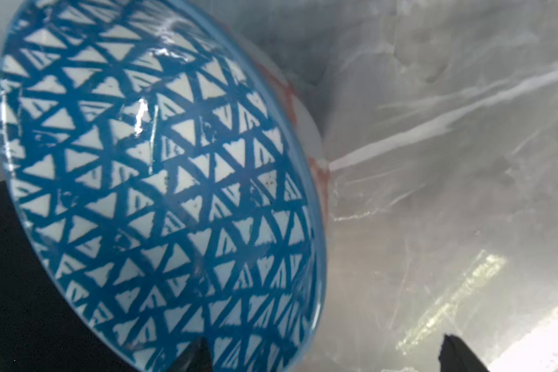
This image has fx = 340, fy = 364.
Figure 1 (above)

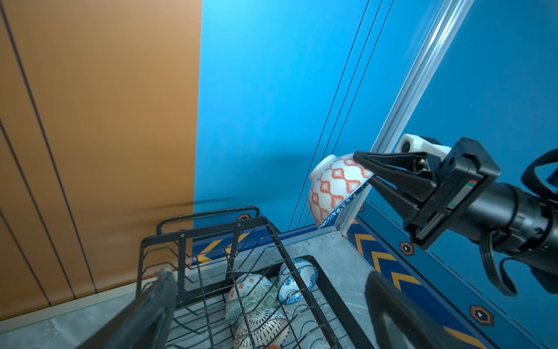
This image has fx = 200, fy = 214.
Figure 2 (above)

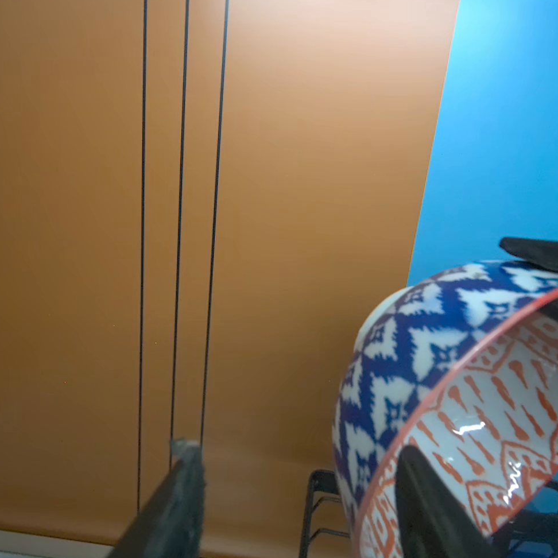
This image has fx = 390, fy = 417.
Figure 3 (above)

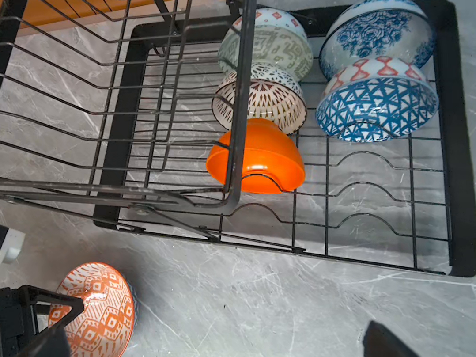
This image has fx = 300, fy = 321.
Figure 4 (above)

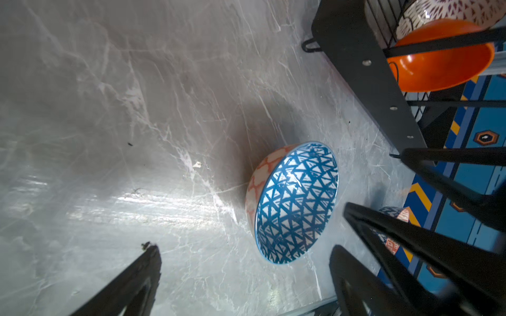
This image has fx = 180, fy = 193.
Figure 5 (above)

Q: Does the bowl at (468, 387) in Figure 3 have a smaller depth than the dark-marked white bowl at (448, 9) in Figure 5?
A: yes
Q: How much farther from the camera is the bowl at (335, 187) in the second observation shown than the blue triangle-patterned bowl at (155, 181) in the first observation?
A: 77 mm
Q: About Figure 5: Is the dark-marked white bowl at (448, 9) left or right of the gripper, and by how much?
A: right by 291 mm
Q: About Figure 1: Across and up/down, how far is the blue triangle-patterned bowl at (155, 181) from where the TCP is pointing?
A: left by 70 mm, then up by 15 mm
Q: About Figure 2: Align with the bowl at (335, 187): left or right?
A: right
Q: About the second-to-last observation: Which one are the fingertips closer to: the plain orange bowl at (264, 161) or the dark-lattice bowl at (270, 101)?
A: the plain orange bowl
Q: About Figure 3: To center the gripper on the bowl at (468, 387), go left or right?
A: right
